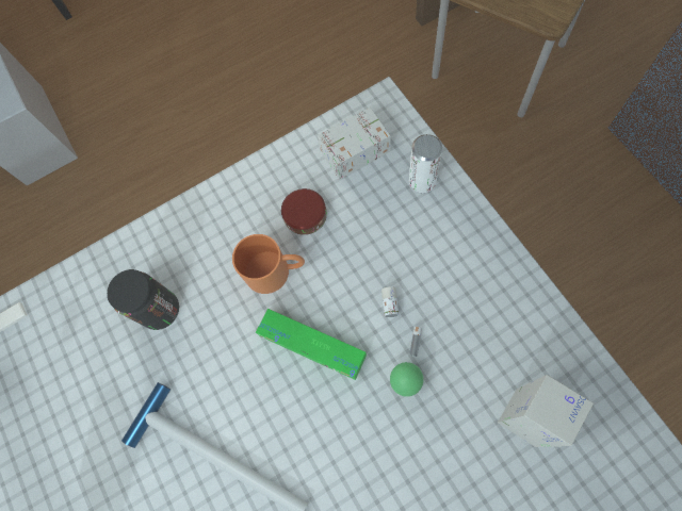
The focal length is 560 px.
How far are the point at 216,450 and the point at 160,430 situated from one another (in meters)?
0.10

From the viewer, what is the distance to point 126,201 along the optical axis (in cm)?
218.8

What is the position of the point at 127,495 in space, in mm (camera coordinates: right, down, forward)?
(-358, 403, 936)

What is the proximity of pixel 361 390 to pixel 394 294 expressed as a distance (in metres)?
0.18

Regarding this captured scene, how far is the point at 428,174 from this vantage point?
3.285 ft

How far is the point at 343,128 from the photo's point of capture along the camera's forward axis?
1069 millimetres

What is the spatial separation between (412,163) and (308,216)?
216mm

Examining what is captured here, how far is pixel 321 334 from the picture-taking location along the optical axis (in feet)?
3.17

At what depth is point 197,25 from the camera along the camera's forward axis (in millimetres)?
2455

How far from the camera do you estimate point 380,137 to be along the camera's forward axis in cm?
105.6

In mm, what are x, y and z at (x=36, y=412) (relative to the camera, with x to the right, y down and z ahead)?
(-541, 280, 994)

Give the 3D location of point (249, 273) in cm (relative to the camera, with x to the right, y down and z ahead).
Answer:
(-17.1, 3.3, 104.7)

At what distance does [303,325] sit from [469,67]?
168.6 cm

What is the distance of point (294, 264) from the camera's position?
40.20 inches

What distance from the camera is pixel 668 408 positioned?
1.79m

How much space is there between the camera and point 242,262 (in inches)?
40.28

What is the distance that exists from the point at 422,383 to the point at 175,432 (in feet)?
1.39
